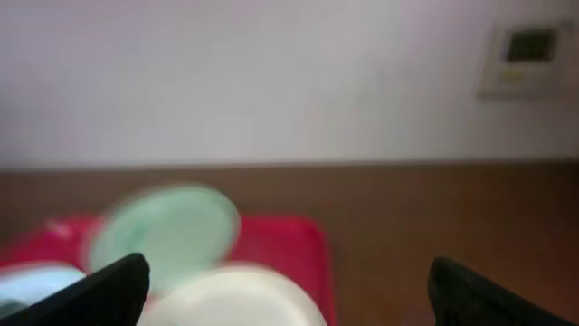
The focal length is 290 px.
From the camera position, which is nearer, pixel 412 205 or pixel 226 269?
pixel 226 269

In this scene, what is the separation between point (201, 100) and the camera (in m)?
0.60

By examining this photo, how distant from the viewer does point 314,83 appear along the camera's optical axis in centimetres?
57.6

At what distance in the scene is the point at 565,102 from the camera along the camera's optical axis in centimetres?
56.3

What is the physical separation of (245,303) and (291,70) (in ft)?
1.38

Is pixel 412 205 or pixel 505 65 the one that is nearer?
pixel 412 205

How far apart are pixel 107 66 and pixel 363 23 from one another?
50.6cm

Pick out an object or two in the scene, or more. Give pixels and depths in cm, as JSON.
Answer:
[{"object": "pale wall", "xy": [270, 72], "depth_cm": 57.3}]

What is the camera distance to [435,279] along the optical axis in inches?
3.56

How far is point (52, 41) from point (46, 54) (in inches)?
1.28

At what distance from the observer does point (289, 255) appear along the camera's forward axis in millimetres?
375

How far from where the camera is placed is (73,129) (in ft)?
2.11

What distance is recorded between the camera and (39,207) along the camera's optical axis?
20.44 inches

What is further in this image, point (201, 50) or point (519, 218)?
point (201, 50)

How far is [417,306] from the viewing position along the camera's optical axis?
0.30m

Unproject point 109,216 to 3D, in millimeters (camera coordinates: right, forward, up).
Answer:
(-293, 483, -91)

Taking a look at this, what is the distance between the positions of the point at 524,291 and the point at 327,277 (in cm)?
20.9

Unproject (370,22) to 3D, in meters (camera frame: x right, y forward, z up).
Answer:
(0.151, 0.527, 0.252)
